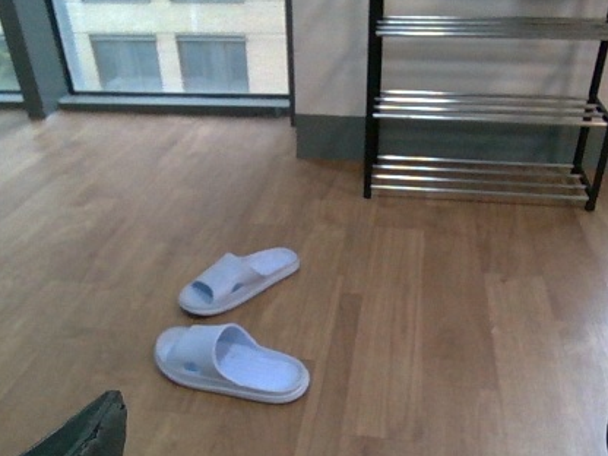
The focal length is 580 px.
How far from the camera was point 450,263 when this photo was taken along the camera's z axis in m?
1.081

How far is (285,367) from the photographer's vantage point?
0.818 m

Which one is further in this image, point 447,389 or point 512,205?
point 512,205

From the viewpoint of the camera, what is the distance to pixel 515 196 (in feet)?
4.329

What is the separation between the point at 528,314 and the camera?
939 millimetres

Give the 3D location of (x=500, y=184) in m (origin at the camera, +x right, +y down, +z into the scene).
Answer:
(0.459, -0.100, 1.360)

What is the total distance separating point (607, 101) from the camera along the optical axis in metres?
1.294

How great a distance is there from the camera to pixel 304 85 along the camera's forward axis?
1.371 m

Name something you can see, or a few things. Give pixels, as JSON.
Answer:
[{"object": "rack", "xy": [488, 107]}]

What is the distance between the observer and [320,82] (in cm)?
136.5

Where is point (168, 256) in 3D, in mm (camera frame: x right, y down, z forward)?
(-261, 56, 1133)

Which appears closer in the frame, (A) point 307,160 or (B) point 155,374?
(B) point 155,374

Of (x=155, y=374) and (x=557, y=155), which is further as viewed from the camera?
(x=557, y=155)

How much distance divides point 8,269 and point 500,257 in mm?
936

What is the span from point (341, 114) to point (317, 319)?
62.5cm

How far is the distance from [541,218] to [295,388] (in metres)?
0.725

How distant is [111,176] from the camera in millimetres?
1481

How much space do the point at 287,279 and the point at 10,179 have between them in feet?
2.797
